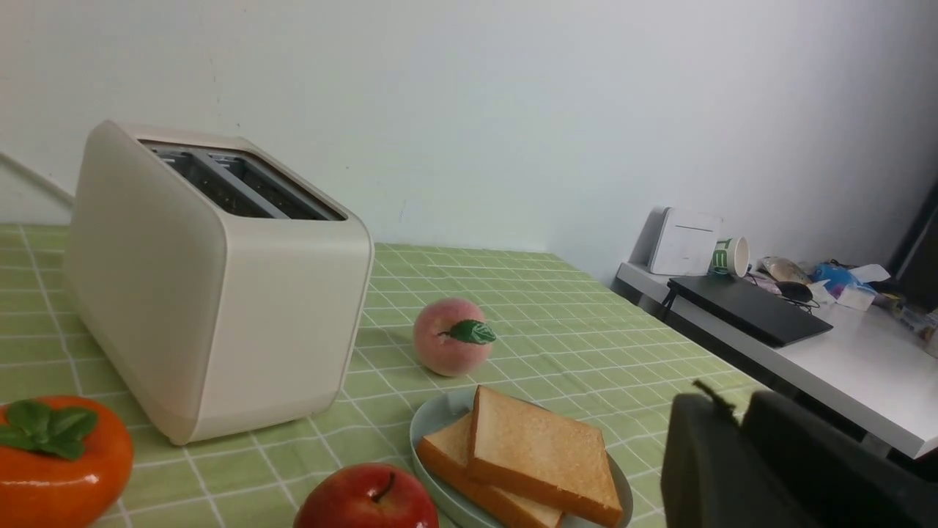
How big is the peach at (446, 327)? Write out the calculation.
True size ≈ 7.5 cm
Edge pixels: (433, 302), (469, 371)
Size in pixels = √((469 − 433)² + (371 − 302)²) = 78 px
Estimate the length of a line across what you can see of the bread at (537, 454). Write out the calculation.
True size ≈ 11.8 cm
Edge pixels: (471, 431), (612, 480)
Size in pixels = √((612 − 471)² + (480 − 431)²) = 149 px
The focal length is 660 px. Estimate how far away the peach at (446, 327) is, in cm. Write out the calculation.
Depth = focal length × true size ÷ size in pixels = 660 × 7.5 ÷ 78 = 63.5 cm
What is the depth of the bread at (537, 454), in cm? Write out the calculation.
Depth = focal length × true size ÷ size in pixels = 660 × 11.8 ÷ 149 = 52.3 cm
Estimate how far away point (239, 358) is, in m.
0.419
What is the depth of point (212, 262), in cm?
38.4
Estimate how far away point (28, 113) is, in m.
0.633
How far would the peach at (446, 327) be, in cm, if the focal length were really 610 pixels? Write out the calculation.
Depth = focal length × true size ÷ size in pixels = 610 × 7.5 ÷ 78 = 58.7 cm
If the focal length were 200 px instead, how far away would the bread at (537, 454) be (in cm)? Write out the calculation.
Depth = focal length × true size ÷ size in pixels = 200 × 11.8 ÷ 149 = 15.8 cm
